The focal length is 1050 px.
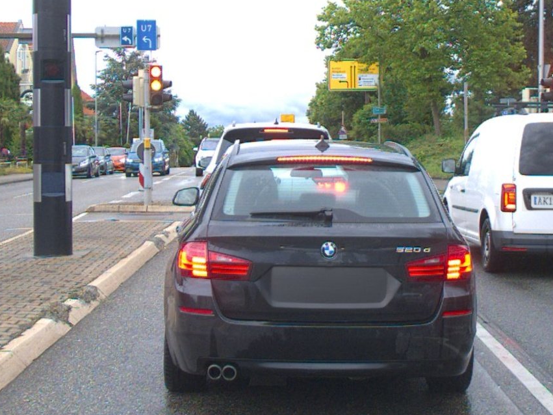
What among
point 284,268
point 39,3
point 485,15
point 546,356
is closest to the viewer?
point 284,268

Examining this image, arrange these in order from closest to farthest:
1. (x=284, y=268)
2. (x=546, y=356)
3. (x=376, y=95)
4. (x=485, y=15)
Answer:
1. (x=284, y=268)
2. (x=546, y=356)
3. (x=485, y=15)
4. (x=376, y=95)

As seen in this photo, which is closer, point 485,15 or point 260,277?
point 260,277

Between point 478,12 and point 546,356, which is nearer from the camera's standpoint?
point 546,356

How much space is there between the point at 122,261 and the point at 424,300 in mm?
6903

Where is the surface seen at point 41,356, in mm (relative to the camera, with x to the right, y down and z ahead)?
(-1592, 959, 7250)

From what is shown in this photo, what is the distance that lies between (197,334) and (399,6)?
5043 centimetres

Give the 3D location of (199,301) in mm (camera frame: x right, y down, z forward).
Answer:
(-396, 459, 5473)

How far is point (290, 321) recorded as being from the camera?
5453 millimetres

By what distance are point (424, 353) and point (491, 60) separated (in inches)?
1995

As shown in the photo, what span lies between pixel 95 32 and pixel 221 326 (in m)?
37.4

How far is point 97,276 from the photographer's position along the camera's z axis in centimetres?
1068

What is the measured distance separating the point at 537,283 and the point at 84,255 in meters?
5.19

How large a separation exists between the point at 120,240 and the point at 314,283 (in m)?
9.27

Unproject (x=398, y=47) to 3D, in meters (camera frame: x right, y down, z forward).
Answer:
(6.56, -8.14, 55.64)

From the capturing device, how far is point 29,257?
40.9 ft

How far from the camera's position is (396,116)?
64.4 meters

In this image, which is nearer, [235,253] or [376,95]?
[235,253]

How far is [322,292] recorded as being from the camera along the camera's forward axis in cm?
547

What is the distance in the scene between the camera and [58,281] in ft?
33.5

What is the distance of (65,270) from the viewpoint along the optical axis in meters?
11.1

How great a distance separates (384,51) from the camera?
194 ft

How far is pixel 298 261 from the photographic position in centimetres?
540
